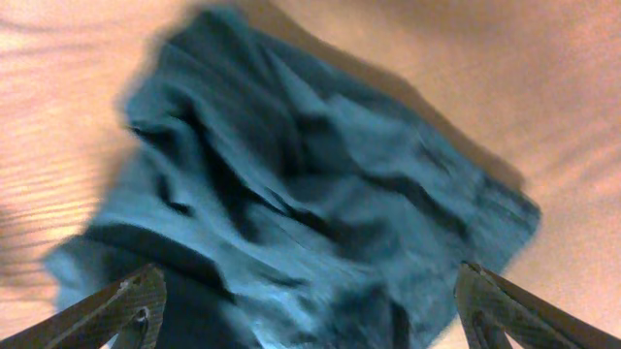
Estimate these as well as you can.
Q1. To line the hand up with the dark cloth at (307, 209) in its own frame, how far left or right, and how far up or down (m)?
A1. left 0.001 meters / down 0.053 meters

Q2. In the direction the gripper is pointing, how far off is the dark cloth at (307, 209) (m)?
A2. 0.133 meters

